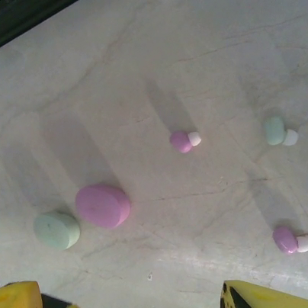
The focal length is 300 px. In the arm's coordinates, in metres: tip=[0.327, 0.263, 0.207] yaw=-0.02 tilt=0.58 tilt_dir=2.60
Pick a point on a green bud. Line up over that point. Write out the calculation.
Green bud: at (279, 132)
Where the gripper would land: (240, 188)
Error right in the picture: about 0.027 m
Error up in the picture: about 0.048 m
Picture right, in the arm's axes = (cos(yaw), sin(yaw)) = (cos(-0.02), sin(-0.02)) = (1.000, -0.020)
Picture up, in the arm's axes = (-sin(yaw), cos(yaw)) = (0.020, 1.000)
Move = error right * picture right + error up * picture up = 0.027 * (1.000, -0.020) + 0.048 * (0.020, 1.000) = (0.028, 0.047) m
New position = tip + move = (0.327, 0.263) + (0.028, 0.047) = (0.355, 0.310) m
Distance to move = sqrt(0.028^2 + 0.047^2) = 0.055 m
Lined up before moving (within 0.02 m)? 0.055 >= 0.02, so no
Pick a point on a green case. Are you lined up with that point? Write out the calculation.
Green case: at (56, 230)
Where the gripper would land: (240, 188)
Error right in the picture: about -0.197 m
Error up in the picture: about -0.064 m
Picture right, in the arm's axes = (cos(yaw), sin(yaw)) = (cos(-0.02), sin(-0.02)) = (1.000, -0.020)
Picture up, in the arm's axes = (-sin(yaw), cos(yaw)) = (0.020, 1.000)
Move = error right * picture right + error up * picture up = -0.197 * (1.000, -0.020) + (-0.064) * (0.020, 1.000) = (-0.198, -0.060) m
New position = tip + move = (0.327, 0.263) + (-0.198, -0.060) = (0.129, 0.203) m
Distance to move = sqrt((-0.198)^2 + (-0.060)^2) = 0.207 m
Lined up (within 0.02 m)? 0.207 >= 0.02, so no
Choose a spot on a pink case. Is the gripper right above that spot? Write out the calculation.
Pink case: at (103, 206)
Where the gripper would land: (240, 188)
Error right in the picture: about -0.128 m
Error up in the picture: about -0.026 m
Picture right, in the arm's axes = (cos(yaw), sin(yaw)) = (cos(-0.02), sin(-0.02)) = (1.000, -0.020)
Picture up, in the arm's axes = (-sin(yaw), cos(yaw)) = (0.020, 1.000)
Move = error right * picture right + error up * picture up = -0.128 * (1.000, -0.020) + (-0.026) * (0.020, 1.000) = (-0.129, -0.023) m
New position = tip + move = (0.327, 0.263) + (-0.129, -0.023) = (0.198, 0.240) m
Distance to move = sqrt((-0.129)^2 + (-0.023)^2) = 0.131 m
Lined up (within 0.02 m)? 0.131 >= 0.02, so no
